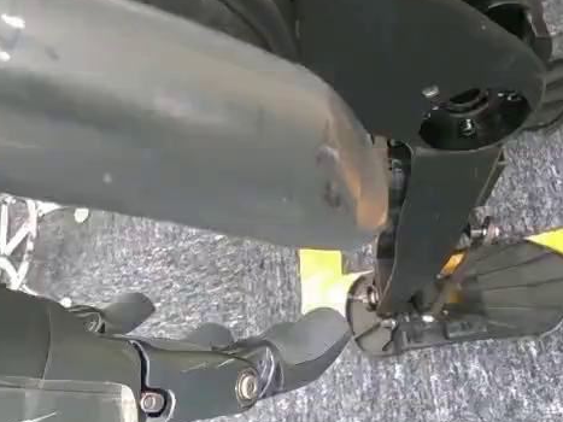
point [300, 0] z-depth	0.18 metres
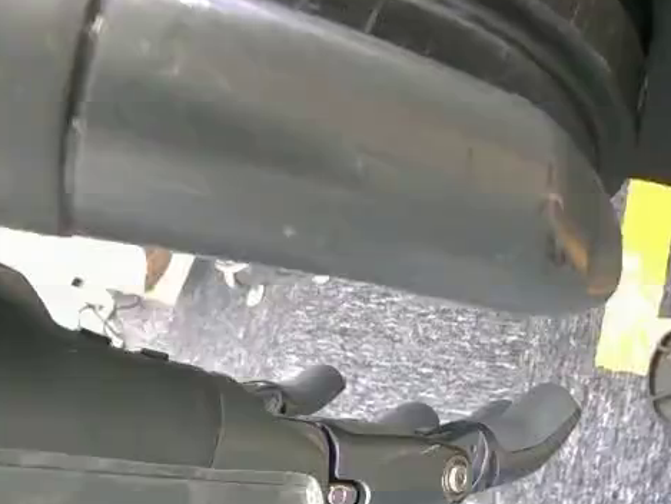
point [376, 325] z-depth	0.99 metres
